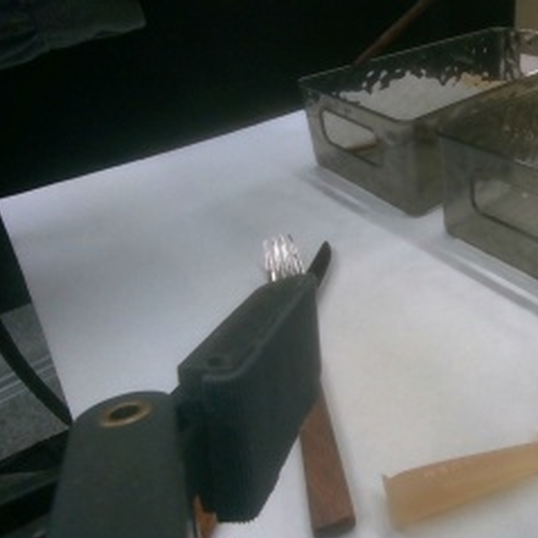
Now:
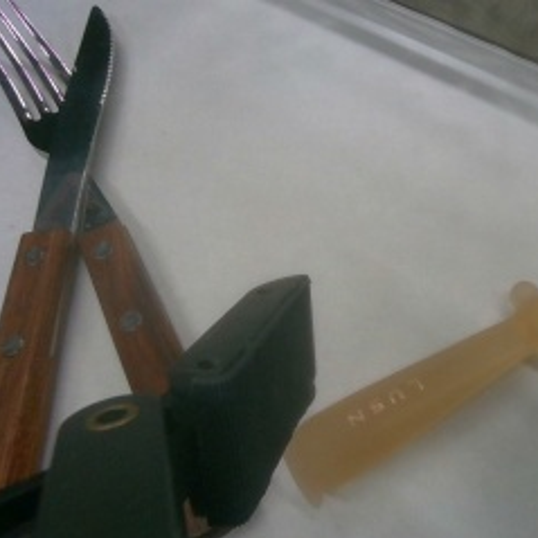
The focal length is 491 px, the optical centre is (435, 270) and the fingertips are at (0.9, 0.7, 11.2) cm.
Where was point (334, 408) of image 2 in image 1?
[416, 469]
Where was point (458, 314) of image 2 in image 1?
[506, 437]
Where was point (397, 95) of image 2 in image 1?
[488, 309]
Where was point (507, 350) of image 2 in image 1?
[531, 459]
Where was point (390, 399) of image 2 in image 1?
[452, 468]
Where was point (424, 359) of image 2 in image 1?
[479, 453]
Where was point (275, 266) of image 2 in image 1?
[396, 393]
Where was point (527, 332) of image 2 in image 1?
out of view
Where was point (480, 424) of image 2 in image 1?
[506, 509]
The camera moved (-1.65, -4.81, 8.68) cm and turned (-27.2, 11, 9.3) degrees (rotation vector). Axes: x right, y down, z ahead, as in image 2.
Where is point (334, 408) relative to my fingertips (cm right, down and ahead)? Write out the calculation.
Match in image 1: (416, 469)
Lens distortion: small
Corrected for the turn = (416, 469) rotated by (27.2, -11, -9.3) degrees = (336, 236)
Disparity in y = 236 - 408 = -172 px
Pixels from centre = 236 - 270 = -34 px
Depth = (focal length * move down - pixels from centre * move ahead) / disparity = (491 * (-4.81) - (-34) * 8.68) / (-172) = (-2361.71 - (-295.12)) / (-172) = -2066.59 / (-172) = 12.0 cm
Right of the camera = (x - centre x) * depth / focal length = (334 - 435) * 12.0 / 491 = -2.5 cm
Down from the camera = (y - centre y) * depth / focal length = (408 - 270) * 12.0 / 491 = 3.4 cm
From the fingertips = (right, down, depth) - fingertips = (-2.5, 3.4, 12.0) - (0.9, 0.7, 11.2) = (-3.4, 2.7, 0.8) cm
Between the fingers? no
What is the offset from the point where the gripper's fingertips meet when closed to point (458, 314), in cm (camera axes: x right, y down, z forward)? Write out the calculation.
Match in image 1: (506, 437)
Lens distortion: small
Corrected for the turn = (506, 437) rotated by (27.2, -11, -9.3) degrees = (415, 192)
Disparity in y = 192 - 314 = -122 px
Pixels from centre = 192 - 270 = -78 px
Depth = (focal length * move down - pixels from centre * move ahead) / disparity = (491 * (-4.81) - (-78) * 8.68) / (-122) = (-2361.71 - (-677.04)) / (-122) = -1684.67 / (-122) = 13.8 cm
Right of the camera = (x - centre x) * depth / focal length = (458 - 435) * 13.8 / 491 = 0.6 cm
Down from the camera = (y - centre y) * depth / focal length = (314 - 270) * 13.8 / 491 = 1.2 cm
From the fingertips = (right, down, depth) - fingertips = (0.6, 1.2, 13.8) - (0.9, 0.7, 11.2) = (-0.3, 0.5, 2.6) cm
Between the fingers? no
